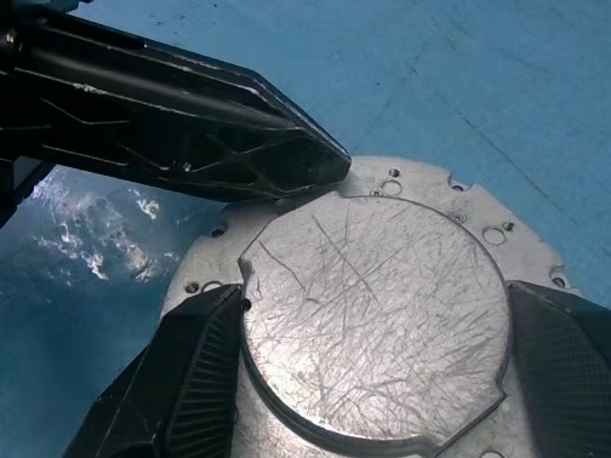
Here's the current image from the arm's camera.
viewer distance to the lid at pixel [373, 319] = 9.7cm
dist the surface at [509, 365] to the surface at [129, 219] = 12.6cm
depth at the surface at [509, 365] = 9.4cm
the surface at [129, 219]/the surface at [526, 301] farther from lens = The surface at [129, 219]
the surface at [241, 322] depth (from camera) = 10.0cm
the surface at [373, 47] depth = 21.4cm
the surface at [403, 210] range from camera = 11.1cm
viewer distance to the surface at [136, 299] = 14.7cm
